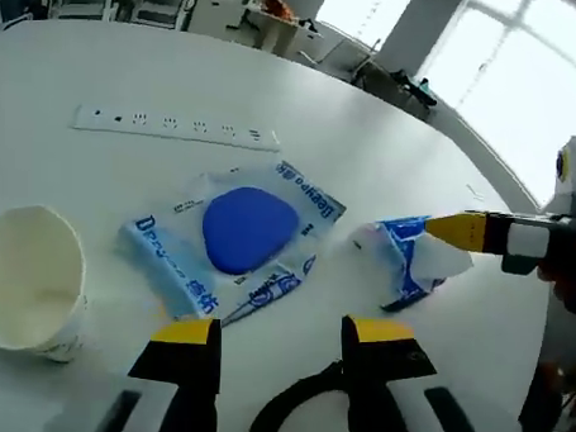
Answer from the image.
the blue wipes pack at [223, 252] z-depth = 211 mm
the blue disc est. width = 74 mm
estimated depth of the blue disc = 245 mm
